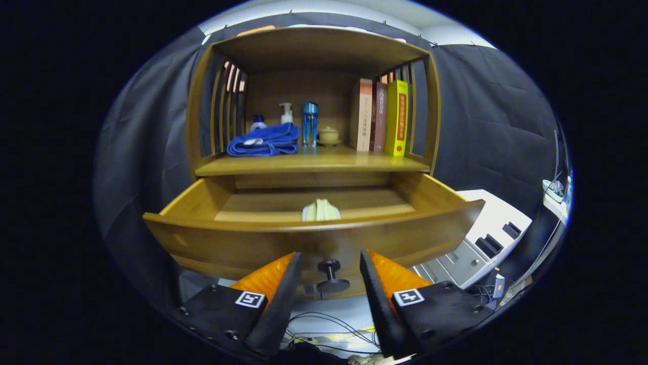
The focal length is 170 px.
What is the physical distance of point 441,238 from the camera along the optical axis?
0.616 ft

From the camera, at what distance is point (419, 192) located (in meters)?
0.37

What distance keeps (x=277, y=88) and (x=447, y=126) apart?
988 millimetres

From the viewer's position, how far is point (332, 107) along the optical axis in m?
0.57

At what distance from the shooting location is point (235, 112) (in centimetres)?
42.4

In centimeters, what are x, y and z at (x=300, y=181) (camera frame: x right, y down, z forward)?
(-8.1, -2.6, 48.3)

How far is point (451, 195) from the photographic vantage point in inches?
10.49

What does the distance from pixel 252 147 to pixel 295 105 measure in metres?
0.31

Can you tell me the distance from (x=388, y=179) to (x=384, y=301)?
0.49 metres

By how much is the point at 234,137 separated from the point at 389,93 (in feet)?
1.72

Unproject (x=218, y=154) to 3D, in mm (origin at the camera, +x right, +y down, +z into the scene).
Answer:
(-292, -107, 362)

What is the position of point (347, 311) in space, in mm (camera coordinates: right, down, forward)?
(54, 403, 350)

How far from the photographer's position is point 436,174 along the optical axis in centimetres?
91.2

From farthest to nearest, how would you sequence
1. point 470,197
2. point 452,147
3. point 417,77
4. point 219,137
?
point 452,147
point 417,77
point 470,197
point 219,137

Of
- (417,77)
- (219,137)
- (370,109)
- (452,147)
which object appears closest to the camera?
(219,137)

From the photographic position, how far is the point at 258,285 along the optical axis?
0.08 meters

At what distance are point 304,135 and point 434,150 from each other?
0.43 metres

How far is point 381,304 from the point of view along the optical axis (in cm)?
6.2

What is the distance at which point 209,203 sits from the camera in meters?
0.29

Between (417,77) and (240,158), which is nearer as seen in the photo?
(240,158)

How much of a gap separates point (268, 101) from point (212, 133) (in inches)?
11.92

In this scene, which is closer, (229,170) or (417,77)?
(229,170)

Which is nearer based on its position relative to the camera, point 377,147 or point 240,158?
point 240,158
